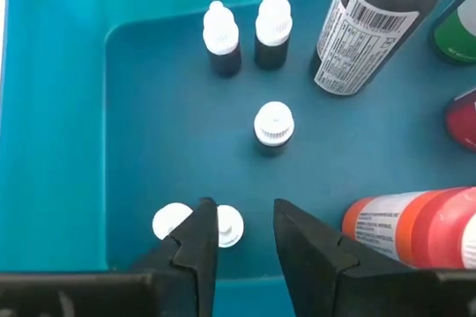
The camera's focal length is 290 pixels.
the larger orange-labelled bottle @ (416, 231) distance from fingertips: 2.1 in
